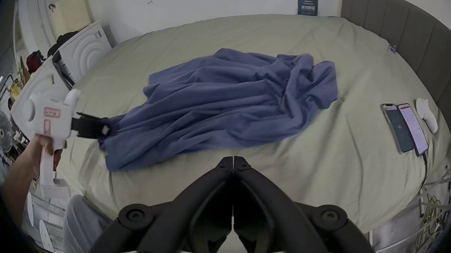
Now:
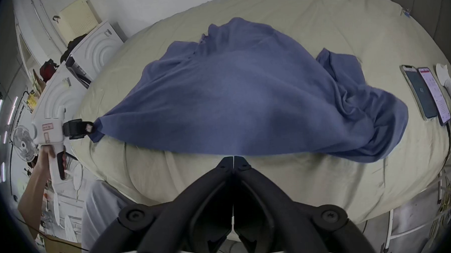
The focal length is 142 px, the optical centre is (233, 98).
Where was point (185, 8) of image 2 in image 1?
[178, 24]
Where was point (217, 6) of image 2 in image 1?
[210, 28]
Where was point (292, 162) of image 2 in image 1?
hidden
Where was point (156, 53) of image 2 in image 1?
[145, 69]
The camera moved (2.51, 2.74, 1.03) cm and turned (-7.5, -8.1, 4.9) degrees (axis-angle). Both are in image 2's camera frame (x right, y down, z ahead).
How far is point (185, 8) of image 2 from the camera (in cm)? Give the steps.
Match in image 1: (178, 24)
Lens distortion: too large to triangulate
Depth by eye ≈ 102.8 cm
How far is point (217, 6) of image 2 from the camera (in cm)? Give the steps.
Match in image 1: (210, 28)
Lens distortion: too large to triangulate
Depth by eye ≈ 66.7 cm
